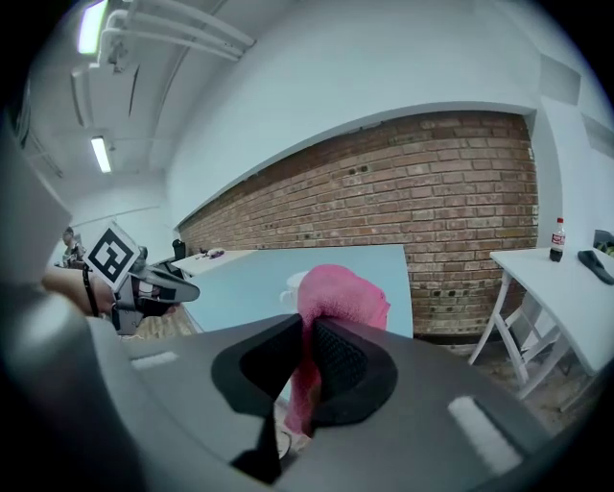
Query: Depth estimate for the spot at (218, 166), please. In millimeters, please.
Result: ~1206mm.
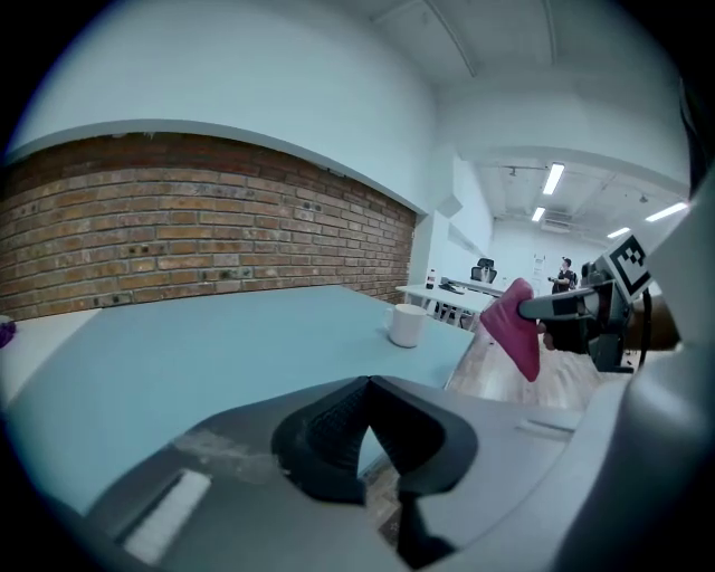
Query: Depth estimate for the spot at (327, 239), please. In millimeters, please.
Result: ~926mm.
